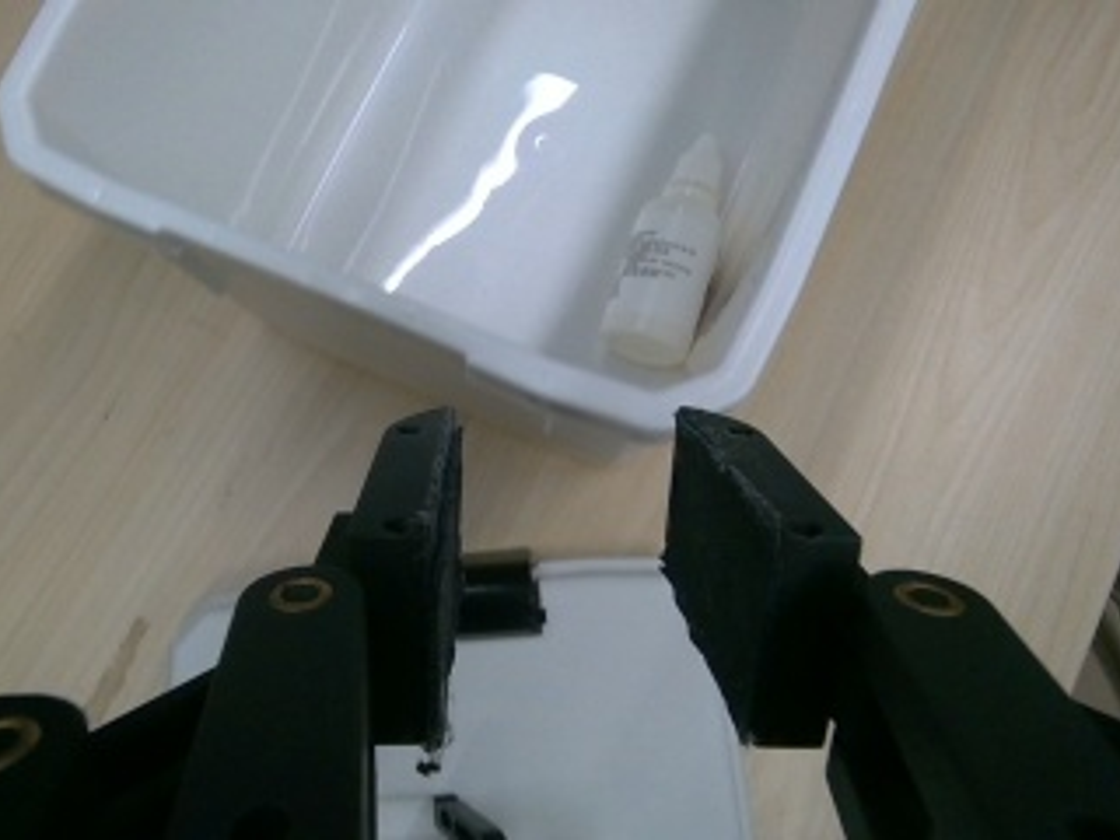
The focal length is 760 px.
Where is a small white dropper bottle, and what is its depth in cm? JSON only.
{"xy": [652, 313], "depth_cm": 26.3}
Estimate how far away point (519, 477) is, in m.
0.273
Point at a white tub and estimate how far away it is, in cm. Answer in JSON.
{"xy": [390, 162], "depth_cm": 30.1}
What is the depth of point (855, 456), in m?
0.267
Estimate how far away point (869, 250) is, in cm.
28.3
